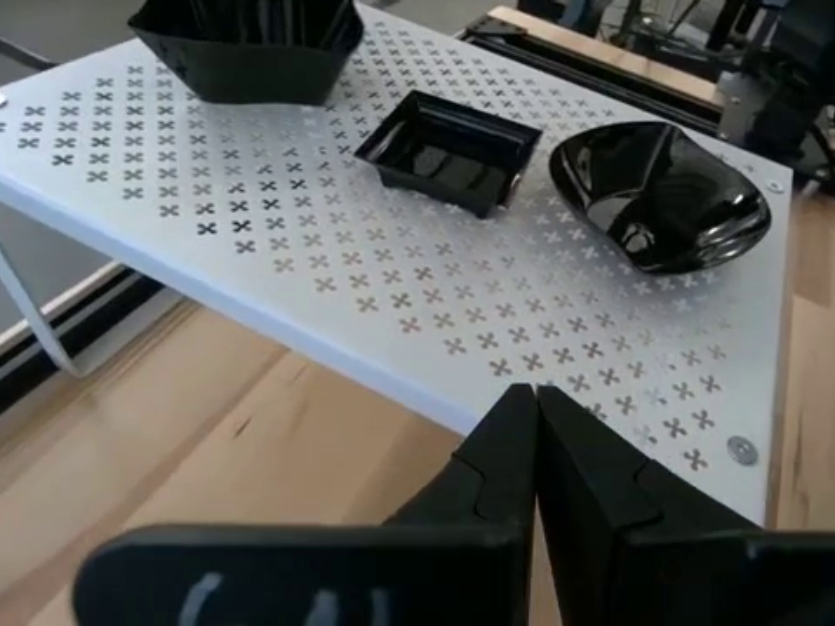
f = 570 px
To tow the rounded glossy black dish at (x=674, y=206) toward the nearer side edge of the picture, do you pull it right?
yes
To move the rounded glossy black dish at (x=674, y=206) toward the middle of the image, do I slide it left or right?
left
